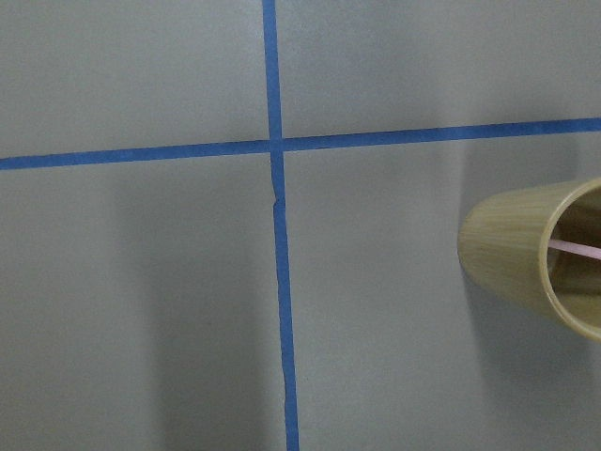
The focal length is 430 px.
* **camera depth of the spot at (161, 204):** 345mm
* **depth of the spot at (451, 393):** 339mm
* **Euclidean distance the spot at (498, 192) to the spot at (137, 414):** 335mm
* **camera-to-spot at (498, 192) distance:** 332mm
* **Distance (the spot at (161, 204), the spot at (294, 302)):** 131mm
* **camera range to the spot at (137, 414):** 351mm
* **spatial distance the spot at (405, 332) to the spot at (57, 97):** 332mm
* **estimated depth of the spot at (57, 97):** 345mm
